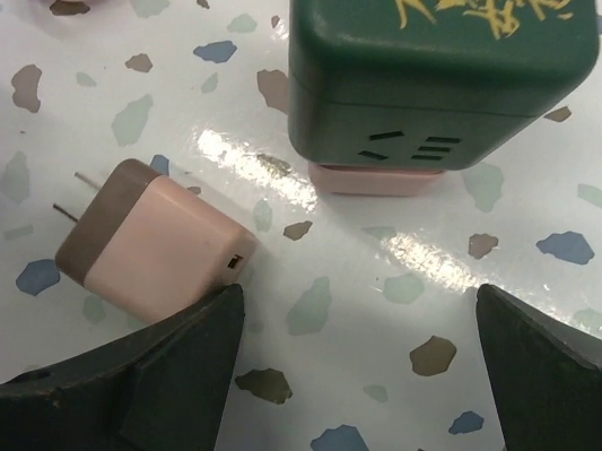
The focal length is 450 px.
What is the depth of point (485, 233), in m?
0.157
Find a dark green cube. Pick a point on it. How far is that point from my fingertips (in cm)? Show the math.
Where the fingertips would meet: at (357, 296), depth ≈ 14.9 cm
Dark green cube: at (424, 63), depth ≈ 7.4 cm
Ahead = object depth − fingertip depth = 7.4 − 14.9 = -7.5 cm
Right of the fingertips ≈ 1.2 cm
Down from the fingertips ≈ -4.8 cm
Distance = √(ahead² + right² + down²) = √((-7.5)² + 1.2² + (-4.8)²) = 9.0 cm
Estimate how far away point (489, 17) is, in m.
0.075
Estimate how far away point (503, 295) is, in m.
0.130
